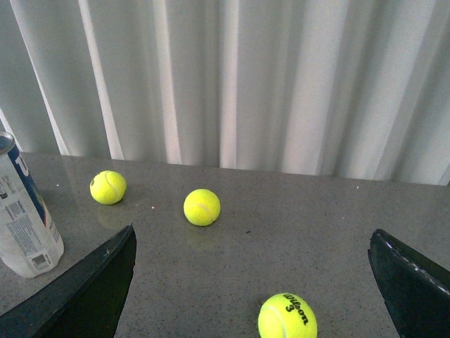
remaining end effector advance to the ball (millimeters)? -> 109
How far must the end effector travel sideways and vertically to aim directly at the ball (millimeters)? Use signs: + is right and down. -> 60, 221
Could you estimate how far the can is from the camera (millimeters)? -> 366
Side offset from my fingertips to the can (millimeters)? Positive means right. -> -273
